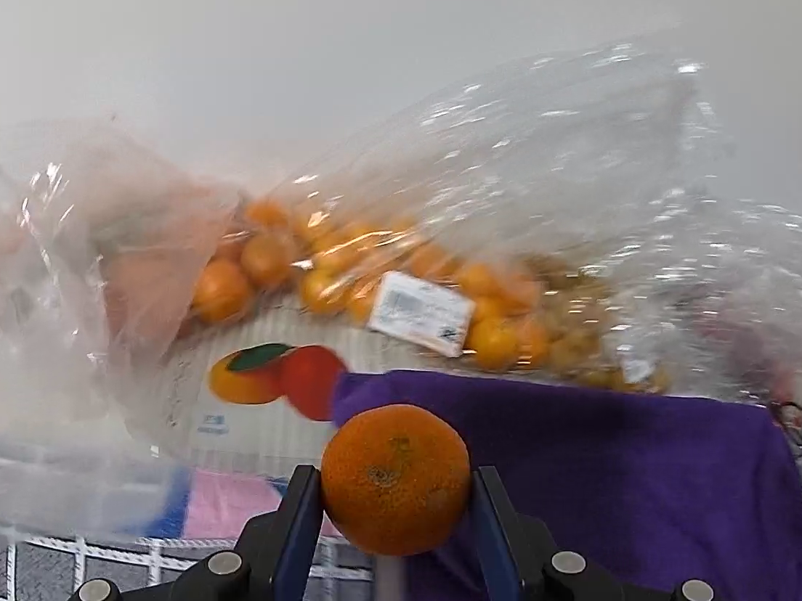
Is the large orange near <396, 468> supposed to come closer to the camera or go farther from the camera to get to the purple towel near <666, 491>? farther
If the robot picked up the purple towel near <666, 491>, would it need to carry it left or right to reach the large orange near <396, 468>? left
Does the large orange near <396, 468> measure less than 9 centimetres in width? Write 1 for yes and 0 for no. 1
